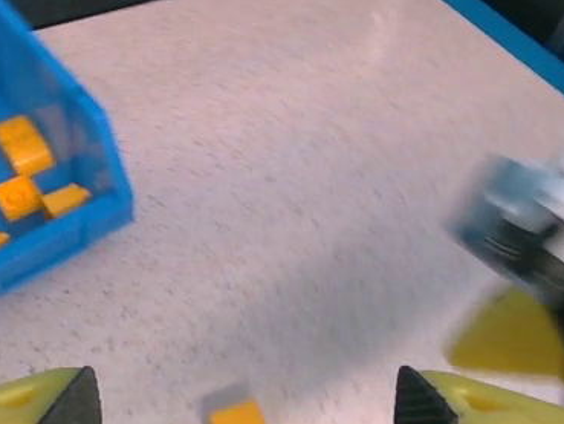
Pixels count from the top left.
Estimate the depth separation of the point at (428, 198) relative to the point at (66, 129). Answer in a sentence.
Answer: The camera's distance to the point at (428, 198) is greater than its distance to the point at (66, 129) by 4.9 inches.
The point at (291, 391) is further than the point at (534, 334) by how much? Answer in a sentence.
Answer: Relative to the point at (534, 334), the point at (291, 391) is further back by 5.8 inches.
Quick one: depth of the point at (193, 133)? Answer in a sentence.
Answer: From the viewpoint of this photo, the point at (193, 133) is 22.1 inches away.
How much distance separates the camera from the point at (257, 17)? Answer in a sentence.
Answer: Along the camera's viewing axis, the point at (257, 17) is 27.3 inches out.
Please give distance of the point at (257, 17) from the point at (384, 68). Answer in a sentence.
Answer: Measured point to point, the point at (257, 17) and the point at (384, 68) are 6.3 inches apart.
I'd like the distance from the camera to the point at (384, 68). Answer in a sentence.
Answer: From where the picture was taken, the point at (384, 68) is about 26.9 inches away.
